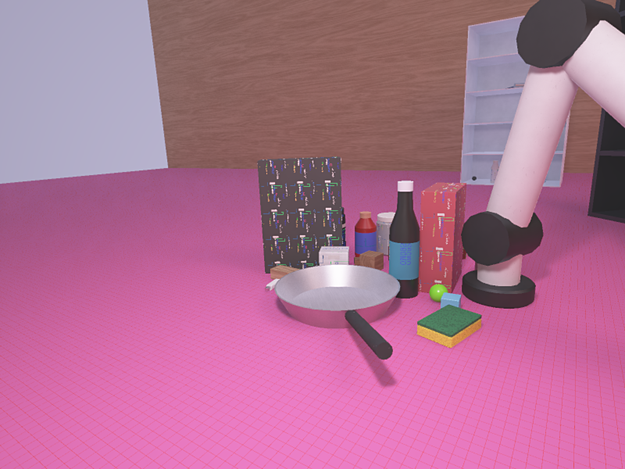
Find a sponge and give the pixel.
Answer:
[449, 325]

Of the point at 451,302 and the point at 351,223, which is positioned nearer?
the point at 451,302

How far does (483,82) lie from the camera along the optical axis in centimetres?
258.3

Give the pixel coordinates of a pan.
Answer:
(341, 295)

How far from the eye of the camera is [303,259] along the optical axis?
951 mm

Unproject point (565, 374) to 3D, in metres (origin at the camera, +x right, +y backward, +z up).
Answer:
(0.339, -0.522, -0.187)

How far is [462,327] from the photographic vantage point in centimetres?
60.8

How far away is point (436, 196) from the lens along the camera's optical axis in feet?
2.474

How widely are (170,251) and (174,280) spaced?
28.3cm

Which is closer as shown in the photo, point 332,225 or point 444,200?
point 444,200

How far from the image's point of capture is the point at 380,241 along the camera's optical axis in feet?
3.484

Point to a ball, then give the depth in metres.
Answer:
(437,292), 0.743 metres

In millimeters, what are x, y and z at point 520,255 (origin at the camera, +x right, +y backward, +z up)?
(391, -733, -40)

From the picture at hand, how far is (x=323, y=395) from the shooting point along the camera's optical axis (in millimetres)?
498

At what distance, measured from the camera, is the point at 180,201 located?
7.365ft

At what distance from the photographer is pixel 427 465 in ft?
1.267

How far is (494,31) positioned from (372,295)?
2375mm

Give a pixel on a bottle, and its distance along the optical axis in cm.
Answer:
(365,234), 102.3 cm

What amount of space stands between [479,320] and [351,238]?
65.2 centimetres

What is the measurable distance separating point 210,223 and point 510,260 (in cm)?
117.9

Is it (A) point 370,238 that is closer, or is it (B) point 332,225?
(B) point 332,225
